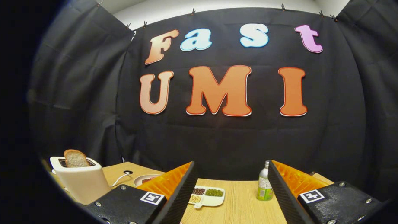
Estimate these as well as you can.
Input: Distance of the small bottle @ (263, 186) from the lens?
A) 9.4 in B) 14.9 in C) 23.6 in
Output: B) 14.9 in
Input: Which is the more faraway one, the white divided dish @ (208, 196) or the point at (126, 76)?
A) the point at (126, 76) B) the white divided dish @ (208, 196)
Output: A) the point at (126, 76)
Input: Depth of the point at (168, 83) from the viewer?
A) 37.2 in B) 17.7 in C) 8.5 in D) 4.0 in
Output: A) 37.2 in
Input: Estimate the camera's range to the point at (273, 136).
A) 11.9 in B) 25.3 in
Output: B) 25.3 in
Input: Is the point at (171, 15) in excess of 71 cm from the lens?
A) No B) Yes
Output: B) Yes
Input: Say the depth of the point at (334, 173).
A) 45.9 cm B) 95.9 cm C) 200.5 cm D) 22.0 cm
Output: A) 45.9 cm
